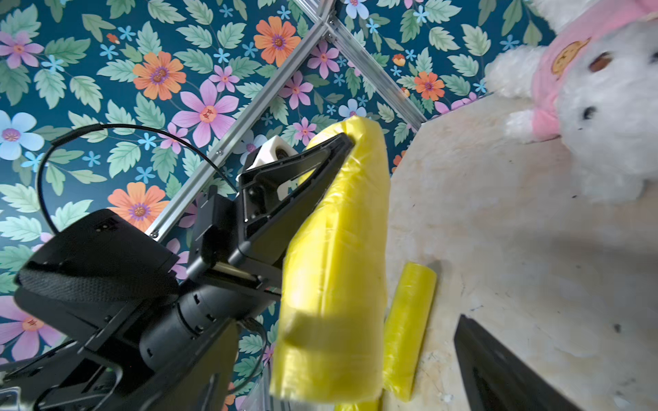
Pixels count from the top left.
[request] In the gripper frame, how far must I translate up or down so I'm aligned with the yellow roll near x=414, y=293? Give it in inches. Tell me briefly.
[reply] The gripper should go 5.4 in down.
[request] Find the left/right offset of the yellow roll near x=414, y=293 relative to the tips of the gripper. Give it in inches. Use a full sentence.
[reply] Seen from the wrist camera, the yellow roll near x=414, y=293 is offset from the fingertips by 3.4 in right.
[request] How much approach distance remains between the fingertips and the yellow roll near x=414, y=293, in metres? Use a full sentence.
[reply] Projected onto the approach axis, the distance from the fingertips to the yellow roll near x=414, y=293 comes to 0.147 m.
